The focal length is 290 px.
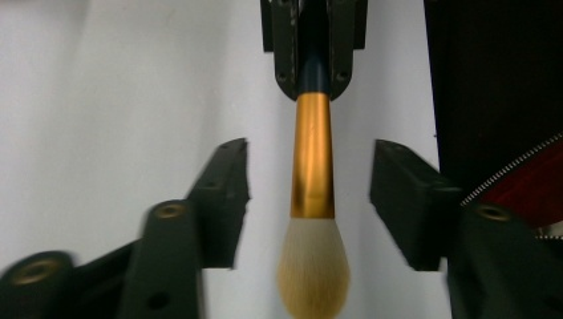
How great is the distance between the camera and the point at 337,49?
10.8cm

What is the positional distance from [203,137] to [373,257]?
14.1cm

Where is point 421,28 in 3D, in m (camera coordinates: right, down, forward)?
(0.112, -0.105, 0.230)

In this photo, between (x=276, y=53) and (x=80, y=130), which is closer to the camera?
(x=276, y=53)

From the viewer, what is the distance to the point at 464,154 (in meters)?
0.217

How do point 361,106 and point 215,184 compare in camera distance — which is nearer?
point 215,184

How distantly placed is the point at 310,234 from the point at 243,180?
0.029 m

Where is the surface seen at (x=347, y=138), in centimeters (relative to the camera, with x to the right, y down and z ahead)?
(4.7, -1.5, 20.7)

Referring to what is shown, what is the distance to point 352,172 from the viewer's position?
0.666 feet

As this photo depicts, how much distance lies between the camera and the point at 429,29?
0.233 meters

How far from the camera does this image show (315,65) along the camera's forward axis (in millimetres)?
112

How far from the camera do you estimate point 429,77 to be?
22.2 cm

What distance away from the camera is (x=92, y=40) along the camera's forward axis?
204mm

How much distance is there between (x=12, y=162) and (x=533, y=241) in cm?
25.8

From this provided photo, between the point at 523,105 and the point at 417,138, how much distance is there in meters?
0.081

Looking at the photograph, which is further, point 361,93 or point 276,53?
point 361,93

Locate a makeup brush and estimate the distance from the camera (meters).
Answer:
(312, 156), 0.103 meters

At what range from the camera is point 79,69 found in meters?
0.199
